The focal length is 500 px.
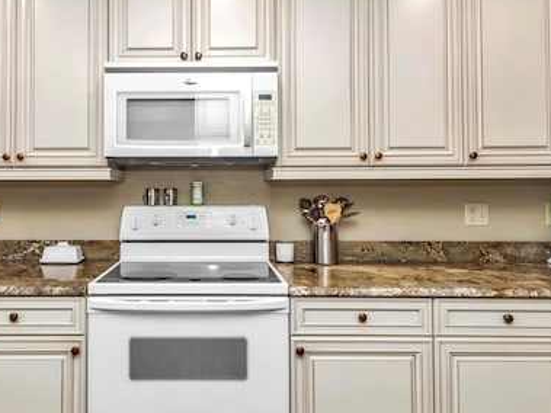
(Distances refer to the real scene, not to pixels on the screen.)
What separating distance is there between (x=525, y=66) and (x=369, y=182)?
31.9 inches

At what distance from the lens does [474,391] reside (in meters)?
1.91

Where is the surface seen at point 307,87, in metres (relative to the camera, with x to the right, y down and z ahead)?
(0.13, -0.51, 2.13)

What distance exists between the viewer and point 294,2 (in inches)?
83.3

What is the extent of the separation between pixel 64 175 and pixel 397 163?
143 centimetres

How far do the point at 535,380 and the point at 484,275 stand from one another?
409 mm

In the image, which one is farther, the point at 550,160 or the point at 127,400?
the point at 550,160

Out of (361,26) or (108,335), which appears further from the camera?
(361,26)

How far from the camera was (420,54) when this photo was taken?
2.18 meters

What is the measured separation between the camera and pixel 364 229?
8.26 feet

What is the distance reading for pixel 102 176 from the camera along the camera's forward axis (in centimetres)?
206

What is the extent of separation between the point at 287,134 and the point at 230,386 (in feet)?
3.37

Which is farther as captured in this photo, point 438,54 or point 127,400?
point 438,54

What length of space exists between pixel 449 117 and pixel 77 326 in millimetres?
1718

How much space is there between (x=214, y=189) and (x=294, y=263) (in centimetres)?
52

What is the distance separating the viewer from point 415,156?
2.19 m

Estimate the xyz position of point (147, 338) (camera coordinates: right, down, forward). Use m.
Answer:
(-0.47, 0.47, 1.78)

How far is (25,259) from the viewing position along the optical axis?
2.32 meters

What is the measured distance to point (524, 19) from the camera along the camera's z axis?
221 centimetres

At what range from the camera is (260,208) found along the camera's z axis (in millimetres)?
2207

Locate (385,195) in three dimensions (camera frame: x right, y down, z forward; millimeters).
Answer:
(531, -59, 2526)
